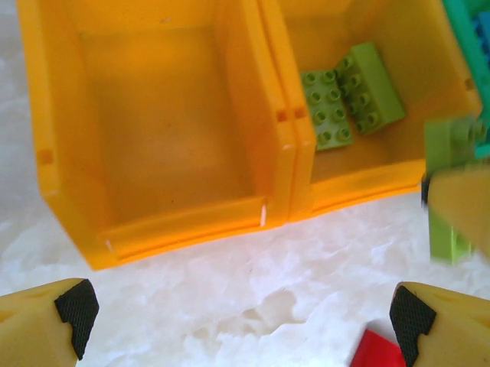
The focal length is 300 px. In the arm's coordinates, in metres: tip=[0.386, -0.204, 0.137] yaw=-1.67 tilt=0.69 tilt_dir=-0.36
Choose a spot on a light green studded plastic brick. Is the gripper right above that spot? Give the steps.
Light green studded plastic brick: at (322, 92)
Going straight down, the gripper lands at: (204, 270)
Gap right in the image ≈ 0.086 m
Gap up in the image ≈ 0.135 m
Image right, in the arm's axes = (cos(yaw), sin(yaw)) = (cos(-1.67), sin(-1.67)) = (-0.099, -0.995)
Image up, in the arm's axes = (-sin(yaw), cos(yaw)) = (0.995, -0.099)
Move = gap right * image right + gap up * image up = 0.086 * (-0.099, -0.995) + 0.135 * (0.995, -0.099) = (0.126, -0.099) m
New position = tip + move = (0.386, -0.204) + (0.126, -0.099) = (0.512, -0.303) m
Length of the move = sqrt(0.126^2 + (-0.099)^2) = 0.160 m
Lined up (within 0.02 m)? 0.160 >= 0.02, so no
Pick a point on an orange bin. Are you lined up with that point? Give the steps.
Orange bin: at (311, 34)
Going straight down, the gripper lands at: (204, 270)
Gap right in the image ≈ 0.084 m
Gap up in the image ≈ 0.194 m
Image right, in the arm's axes = (cos(yaw), sin(yaw)) = (cos(-1.67), sin(-1.67)) = (-0.099, -0.995)
Image up, in the arm's axes = (-sin(yaw), cos(yaw)) = (0.995, -0.099)
Move = gap right * image right + gap up * image up = 0.084 * (-0.099, -0.995) + 0.194 * (0.995, -0.099) = (0.185, -0.103) m
New position = tip + move = (0.386, -0.204) + (0.185, -0.103) = (0.571, -0.307) m
Length of the move = sqrt(0.185^2 + (-0.103)^2) = 0.212 m
Lined up (within 0.02 m)? 0.212 >= 0.02, so no
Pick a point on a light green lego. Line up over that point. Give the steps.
Light green lego: at (370, 95)
Going straight down, the gripper lands at: (204, 270)
Gap right in the image ≈ 0.115 m
Gap up in the image ≈ 0.127 m
Image right, in the arm's axes = (cos(yaw), sin(yaw)) = (cos(-1.67), sin(-1.67)) = (-0.099, -0.995)
Image up, in the arm's axes = (-sin(yaw), cos(yaw)) = (0.995, -0.099)
Move = gap right * image right + gap up * image up = 0.115 * (-0.099, -0.995) + 0.127 * (0.995, -0.099) = (0.115, -0.127) m
New position = tip + move = (0.386, -0.204) + (0.115, -0.127) = (0.501, -0.331) m
Length of the move = sqrt(0.115^2 + (-0.127)^2) = 0.171 m
Lined up to begin with (within 0.02 m)? 0.171 >= 0.02, so no
